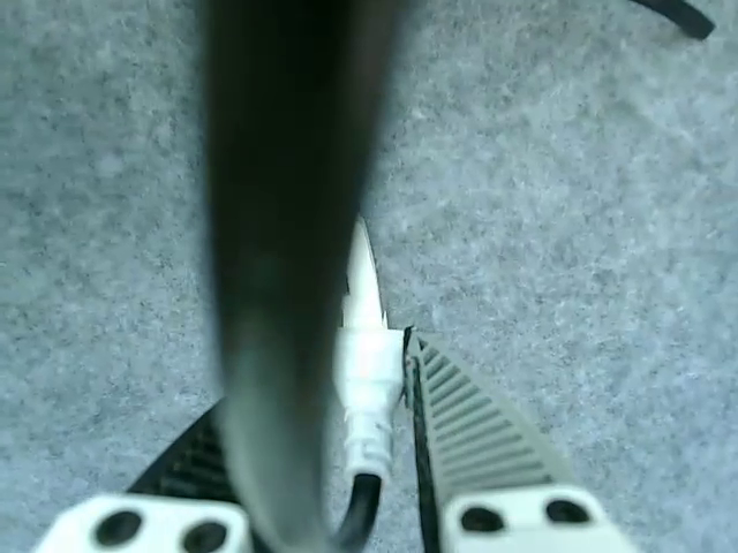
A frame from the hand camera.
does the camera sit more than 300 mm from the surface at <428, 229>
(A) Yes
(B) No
B
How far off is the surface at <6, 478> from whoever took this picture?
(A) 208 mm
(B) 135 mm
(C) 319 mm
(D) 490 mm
A
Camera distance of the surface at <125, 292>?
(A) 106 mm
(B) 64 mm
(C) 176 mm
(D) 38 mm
C
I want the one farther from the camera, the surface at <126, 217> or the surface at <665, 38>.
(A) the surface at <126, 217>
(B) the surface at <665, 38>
A
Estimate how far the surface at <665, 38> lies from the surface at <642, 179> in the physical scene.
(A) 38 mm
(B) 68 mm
A
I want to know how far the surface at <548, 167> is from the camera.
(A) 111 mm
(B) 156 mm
B
